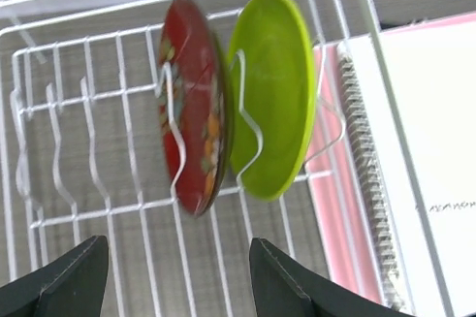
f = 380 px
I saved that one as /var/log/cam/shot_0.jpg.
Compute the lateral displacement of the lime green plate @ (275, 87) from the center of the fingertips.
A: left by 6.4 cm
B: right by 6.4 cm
B: right by 6.4 cm
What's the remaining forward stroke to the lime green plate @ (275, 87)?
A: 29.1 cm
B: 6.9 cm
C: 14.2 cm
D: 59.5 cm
C: 14.2 cm
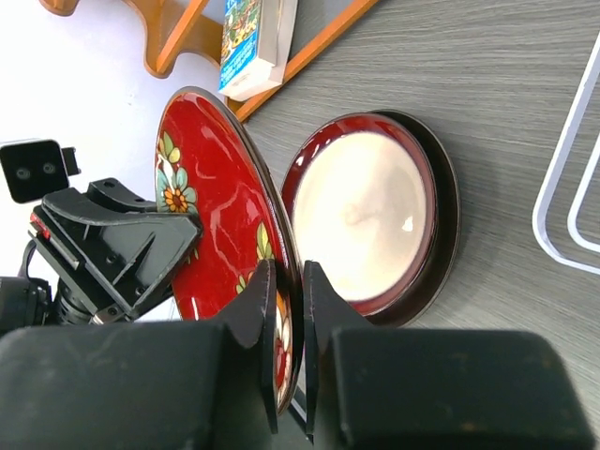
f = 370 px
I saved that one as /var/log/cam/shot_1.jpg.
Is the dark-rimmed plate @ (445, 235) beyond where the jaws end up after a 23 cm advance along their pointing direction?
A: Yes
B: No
B: No
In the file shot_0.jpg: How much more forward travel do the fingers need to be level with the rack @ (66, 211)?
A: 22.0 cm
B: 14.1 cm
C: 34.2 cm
B: 14.1 cm
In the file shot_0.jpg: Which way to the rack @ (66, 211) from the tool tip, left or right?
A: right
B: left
B: left
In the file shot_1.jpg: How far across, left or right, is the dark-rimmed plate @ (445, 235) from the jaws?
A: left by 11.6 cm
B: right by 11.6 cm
B: right by 11.6 cm
